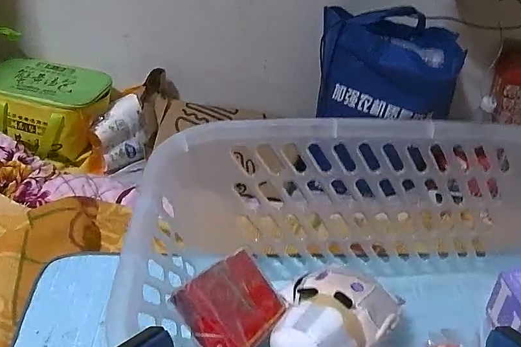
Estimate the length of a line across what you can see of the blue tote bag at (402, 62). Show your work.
Actual span ≈ 26.1 cm
Edges: (321, 60), (463, 64)
Apparent span = √((463 − 321)² + (64 − 60)²) = 142 px
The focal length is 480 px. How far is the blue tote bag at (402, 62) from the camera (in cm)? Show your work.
Depth = focal length × actual span / apparent span = 480 × 26.1 / 142 = 88.2 cm
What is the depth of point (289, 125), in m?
0.296
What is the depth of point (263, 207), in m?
0.326
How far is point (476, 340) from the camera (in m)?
0.331
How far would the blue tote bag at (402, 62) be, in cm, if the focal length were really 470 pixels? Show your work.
Depth = focal length × actual span / apparent span = 470 × 26.1 / 142 = 86.4 cm
